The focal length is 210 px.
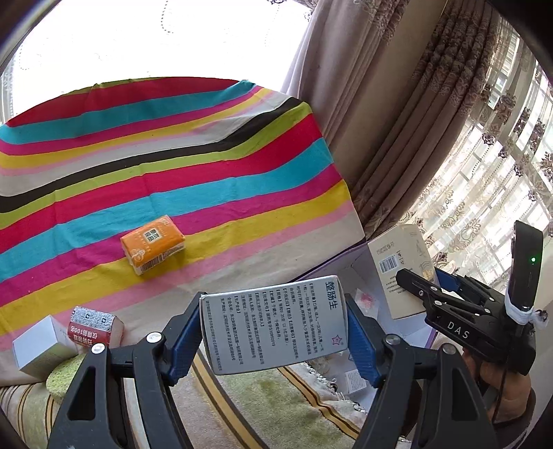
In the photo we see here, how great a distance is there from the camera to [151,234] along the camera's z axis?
23.3 cm

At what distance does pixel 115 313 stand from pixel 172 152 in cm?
35.9

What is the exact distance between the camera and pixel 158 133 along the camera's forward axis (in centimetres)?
44.7

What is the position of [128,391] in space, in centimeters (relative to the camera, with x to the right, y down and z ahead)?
(-11.4, 12.0, 10.5)

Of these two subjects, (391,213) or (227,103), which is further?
(391,213)

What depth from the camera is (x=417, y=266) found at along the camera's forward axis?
17.7 cm

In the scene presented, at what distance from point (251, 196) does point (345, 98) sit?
44.9 cm

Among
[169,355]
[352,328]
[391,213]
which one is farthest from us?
[391,213]

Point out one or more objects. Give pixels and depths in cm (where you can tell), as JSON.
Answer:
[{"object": "grey-white medicine box", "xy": [273, 325], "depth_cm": 8.9}, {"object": "white box", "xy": [41, 345]}, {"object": "green sponge", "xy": [62, 376]}, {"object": "orange packet", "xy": [152, 244], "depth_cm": 22.6}, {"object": "red packet", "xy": [93, 326]}]

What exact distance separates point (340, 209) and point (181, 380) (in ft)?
1.34

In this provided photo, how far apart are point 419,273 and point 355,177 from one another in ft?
3.24

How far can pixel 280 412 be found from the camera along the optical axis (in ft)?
0.38

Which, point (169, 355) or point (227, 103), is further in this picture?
point (227, 103)

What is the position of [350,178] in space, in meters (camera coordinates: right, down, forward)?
(0.412, -0.320, 1.049)

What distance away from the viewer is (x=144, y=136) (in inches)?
16.68

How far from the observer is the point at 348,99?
535 mm

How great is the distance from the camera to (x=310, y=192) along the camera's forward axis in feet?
1.46

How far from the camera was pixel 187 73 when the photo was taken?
46.3cm
